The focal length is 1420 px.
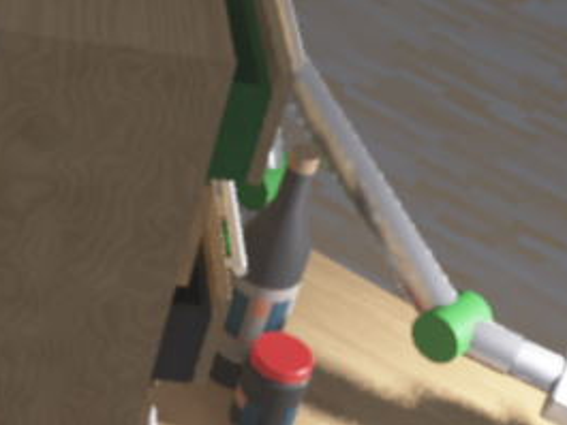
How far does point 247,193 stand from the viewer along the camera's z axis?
1.667 meters

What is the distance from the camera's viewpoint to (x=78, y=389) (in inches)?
47.31

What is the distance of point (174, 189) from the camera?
108.1cm

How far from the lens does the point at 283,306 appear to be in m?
1.501

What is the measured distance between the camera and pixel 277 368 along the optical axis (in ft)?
4.751

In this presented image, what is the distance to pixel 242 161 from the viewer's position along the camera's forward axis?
3.561 feet

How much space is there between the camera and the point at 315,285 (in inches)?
68.79

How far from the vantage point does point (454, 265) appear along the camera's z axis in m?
2.961
